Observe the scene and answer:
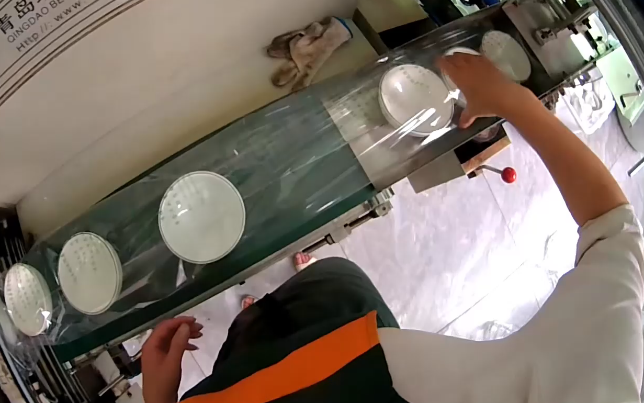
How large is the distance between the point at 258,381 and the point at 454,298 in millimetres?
1308

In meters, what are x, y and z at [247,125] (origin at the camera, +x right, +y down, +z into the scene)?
(-0.105, -0.106, 0.436)

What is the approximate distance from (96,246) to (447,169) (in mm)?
586

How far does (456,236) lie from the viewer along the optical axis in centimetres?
137.9

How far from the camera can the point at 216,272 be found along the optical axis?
15.81 inches

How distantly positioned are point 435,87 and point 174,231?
428 mm

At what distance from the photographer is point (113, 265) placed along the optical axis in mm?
362

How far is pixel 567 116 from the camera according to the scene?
3.532ft

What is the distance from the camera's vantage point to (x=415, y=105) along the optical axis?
1.513ft

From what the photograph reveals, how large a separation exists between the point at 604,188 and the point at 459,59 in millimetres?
276

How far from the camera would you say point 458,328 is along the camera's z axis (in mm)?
1291

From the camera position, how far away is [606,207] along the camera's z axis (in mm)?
256

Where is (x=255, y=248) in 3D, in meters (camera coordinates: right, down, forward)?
(-0.087, 0.062, 0.417)

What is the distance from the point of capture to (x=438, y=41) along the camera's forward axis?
466mm

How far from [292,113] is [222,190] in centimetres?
14.9

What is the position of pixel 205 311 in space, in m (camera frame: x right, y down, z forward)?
(-0.485, 0.458, 1.225)

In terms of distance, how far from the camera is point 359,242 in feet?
4.408
